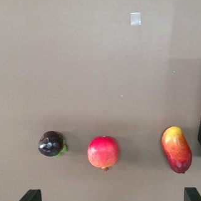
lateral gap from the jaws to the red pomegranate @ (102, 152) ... Left: 2.2 in.
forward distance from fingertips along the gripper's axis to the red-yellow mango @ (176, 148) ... 16.3 in.
